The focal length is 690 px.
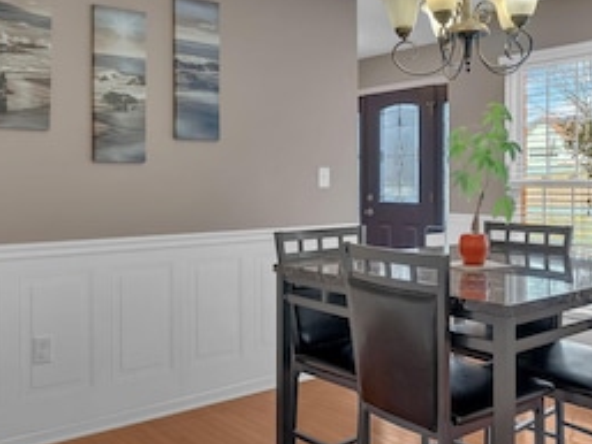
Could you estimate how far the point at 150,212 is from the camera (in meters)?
3.89

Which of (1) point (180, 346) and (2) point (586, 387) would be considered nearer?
(2) point (586, 387)

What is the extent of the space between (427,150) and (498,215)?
136 centimetres

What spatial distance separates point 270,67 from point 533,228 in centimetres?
200

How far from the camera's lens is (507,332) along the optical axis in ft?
5.98

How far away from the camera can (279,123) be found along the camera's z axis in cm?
434

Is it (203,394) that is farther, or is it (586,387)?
(203,394)

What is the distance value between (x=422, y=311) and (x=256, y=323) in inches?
95.8

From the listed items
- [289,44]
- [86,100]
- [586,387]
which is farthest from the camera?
[289,44]

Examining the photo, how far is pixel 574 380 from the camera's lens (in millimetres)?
2147

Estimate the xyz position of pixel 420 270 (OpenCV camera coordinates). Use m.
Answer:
(0.42, 0.16, 2.27)

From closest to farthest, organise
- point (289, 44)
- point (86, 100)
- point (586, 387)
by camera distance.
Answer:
point (586, 387) < point (86, 100) < point (289, 44)

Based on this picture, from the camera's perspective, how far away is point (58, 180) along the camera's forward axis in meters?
3.59

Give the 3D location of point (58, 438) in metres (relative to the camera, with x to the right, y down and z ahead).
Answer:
(-1.12, 1.04, 3.60)

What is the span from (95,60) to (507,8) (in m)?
2.18

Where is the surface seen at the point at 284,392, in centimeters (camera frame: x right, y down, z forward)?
(-3, 63, 265)

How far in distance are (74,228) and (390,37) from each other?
3085 mm

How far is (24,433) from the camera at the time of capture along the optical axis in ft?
11.5

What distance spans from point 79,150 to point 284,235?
139 cm

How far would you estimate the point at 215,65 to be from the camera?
4.03 m

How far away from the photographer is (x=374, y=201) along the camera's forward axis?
6375 millimetres

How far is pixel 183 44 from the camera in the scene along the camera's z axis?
12.8 feet
